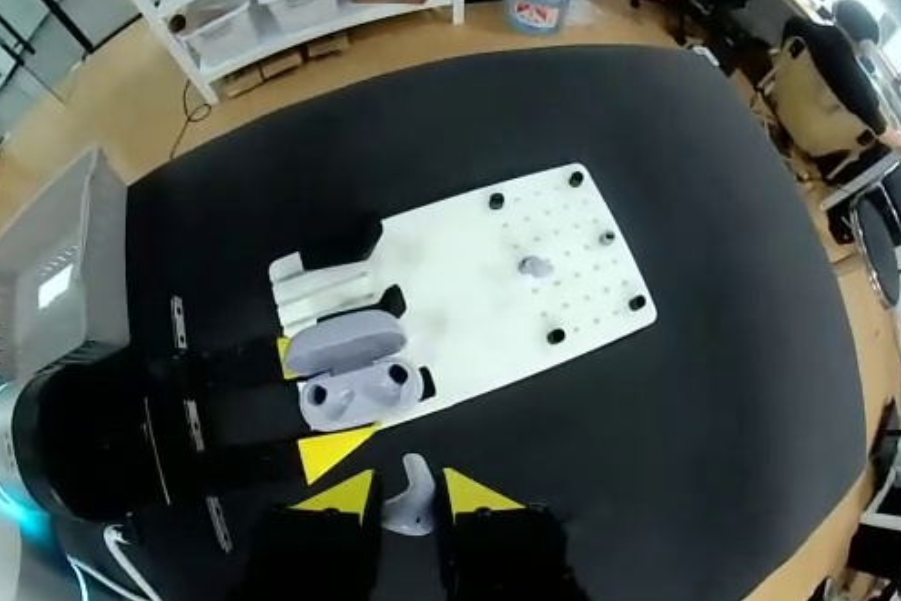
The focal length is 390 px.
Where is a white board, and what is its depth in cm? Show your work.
Location: (477, 321)
Edges: (428, 205), (496, 388)
Apparent size = √((496 - 428)² + (388 - 205)²) = 195 px
Real size ≈ 15.8 cm
Depth = focal length · real size / apparent size = 390 · 15.8 / 195 = 31.6 cm
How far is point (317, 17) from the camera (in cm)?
108.4
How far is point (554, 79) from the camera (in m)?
0.34
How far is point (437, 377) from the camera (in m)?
0.28
